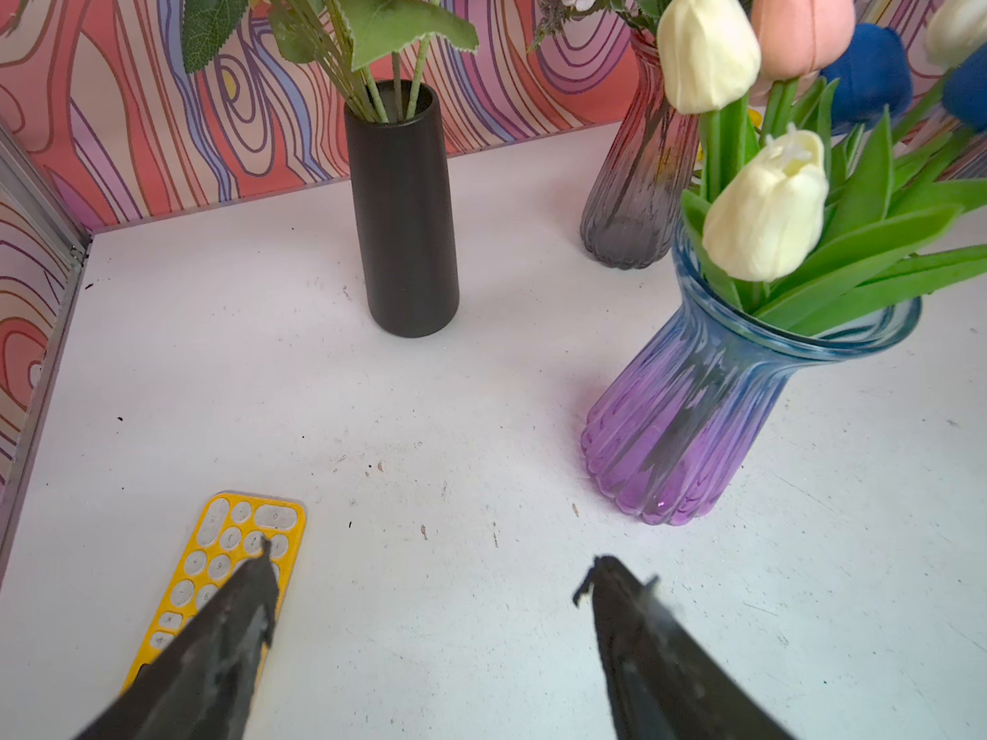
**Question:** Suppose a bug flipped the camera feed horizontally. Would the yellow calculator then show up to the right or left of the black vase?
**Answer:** Right

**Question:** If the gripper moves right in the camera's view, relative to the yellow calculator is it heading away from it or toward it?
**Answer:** Away from it

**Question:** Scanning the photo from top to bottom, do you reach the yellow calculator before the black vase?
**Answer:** No

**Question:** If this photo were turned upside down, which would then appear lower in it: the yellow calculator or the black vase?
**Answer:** The black vase

